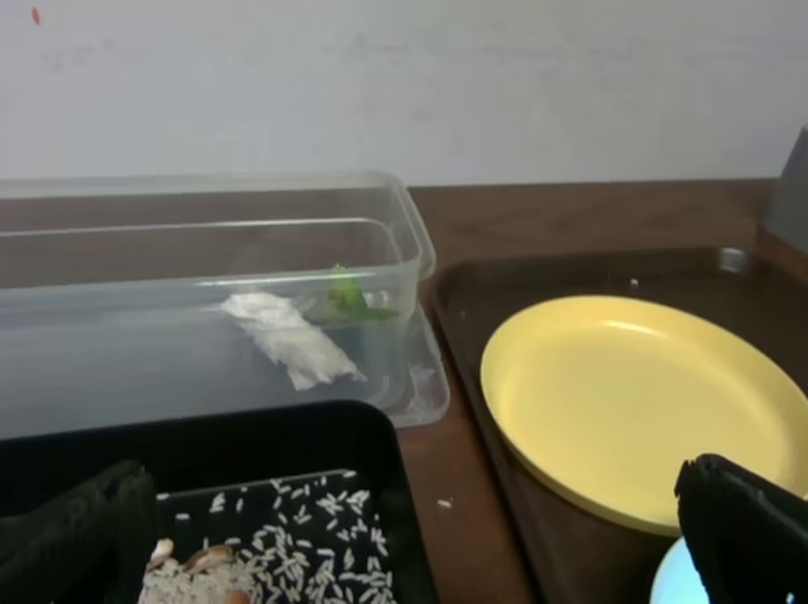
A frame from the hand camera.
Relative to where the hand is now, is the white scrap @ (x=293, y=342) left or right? left
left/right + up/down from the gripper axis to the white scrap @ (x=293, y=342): 0.061 meters to the left, 0.083 meters down
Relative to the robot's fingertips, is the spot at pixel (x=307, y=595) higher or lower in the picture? lower
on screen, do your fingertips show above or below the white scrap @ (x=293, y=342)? below
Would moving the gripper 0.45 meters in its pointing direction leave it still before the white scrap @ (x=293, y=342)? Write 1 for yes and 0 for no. 0
